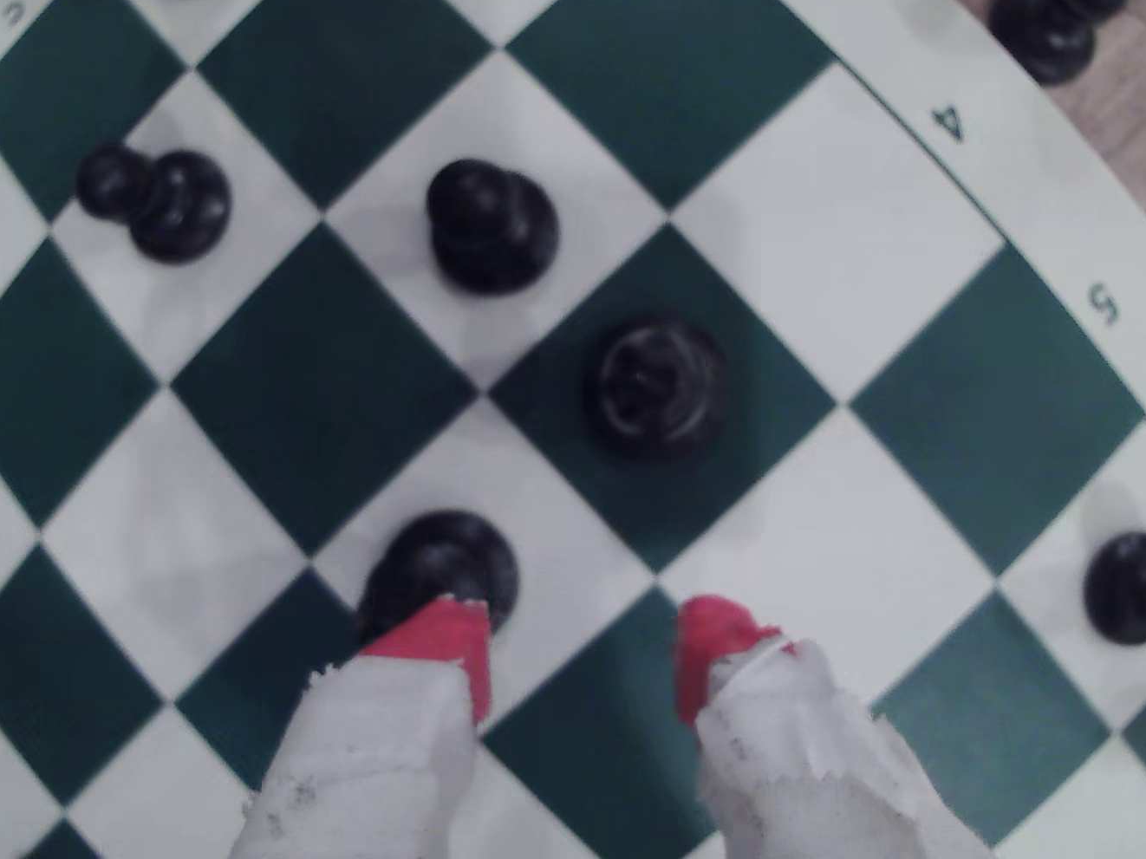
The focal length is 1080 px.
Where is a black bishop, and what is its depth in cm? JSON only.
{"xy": [655, 387], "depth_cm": 13.5}
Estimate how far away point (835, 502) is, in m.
0.153
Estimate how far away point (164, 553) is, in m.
0.161
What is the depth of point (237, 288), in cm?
16.0
